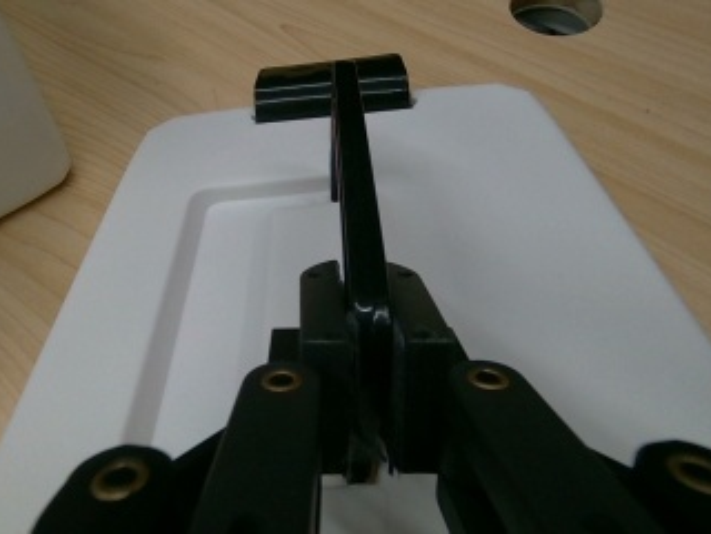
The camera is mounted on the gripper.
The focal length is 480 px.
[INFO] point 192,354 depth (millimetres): 162
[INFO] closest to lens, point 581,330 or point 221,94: point 581,330
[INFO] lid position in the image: 534,290
